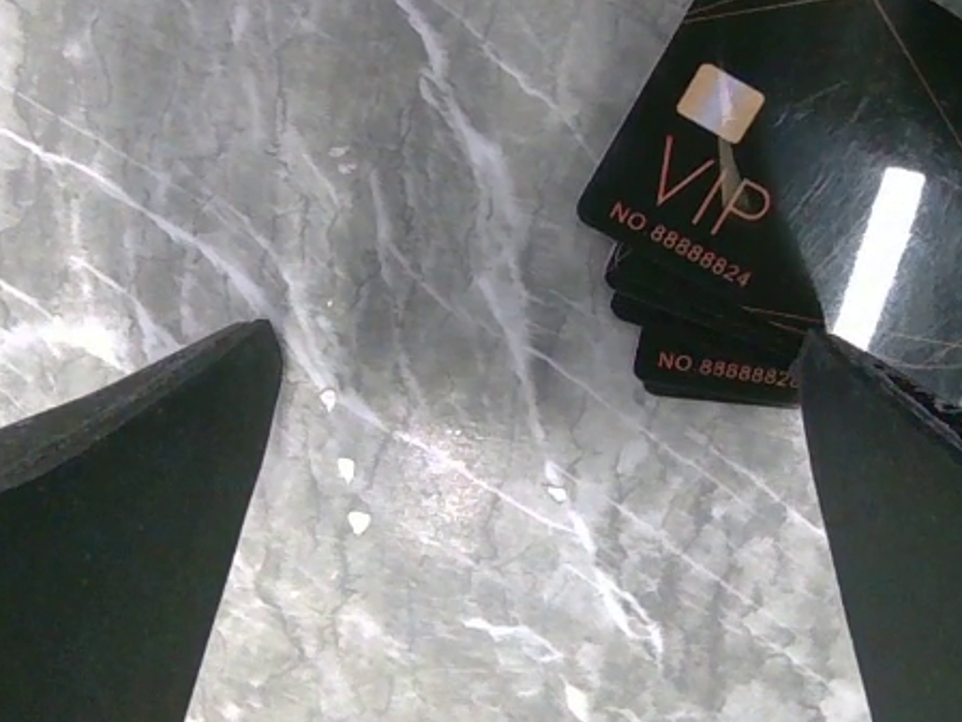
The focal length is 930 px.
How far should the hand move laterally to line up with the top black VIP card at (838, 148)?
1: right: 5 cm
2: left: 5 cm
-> 1: right: 5 cm
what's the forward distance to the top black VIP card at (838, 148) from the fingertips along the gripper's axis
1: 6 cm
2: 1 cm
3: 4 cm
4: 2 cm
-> 4: 2 cm
